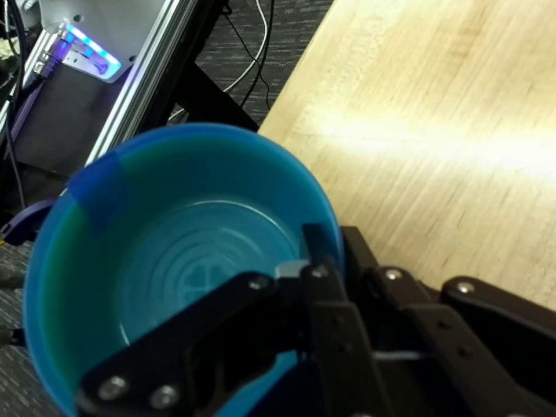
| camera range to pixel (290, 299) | 12.2cm. |
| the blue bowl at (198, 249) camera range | 19.5cm. |
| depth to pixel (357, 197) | 23.0cm. |
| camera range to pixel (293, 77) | 27.8cm. |
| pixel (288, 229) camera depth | 19.2cm. |
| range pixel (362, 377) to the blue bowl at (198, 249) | 12.9cm. |
